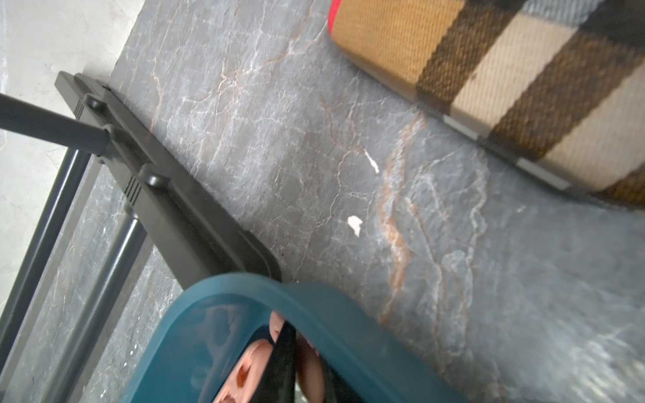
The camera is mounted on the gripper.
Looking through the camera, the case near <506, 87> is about 3 inches away.
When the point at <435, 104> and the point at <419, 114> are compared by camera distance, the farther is the point at <419, 114>.
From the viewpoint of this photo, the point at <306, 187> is 5 inches away.
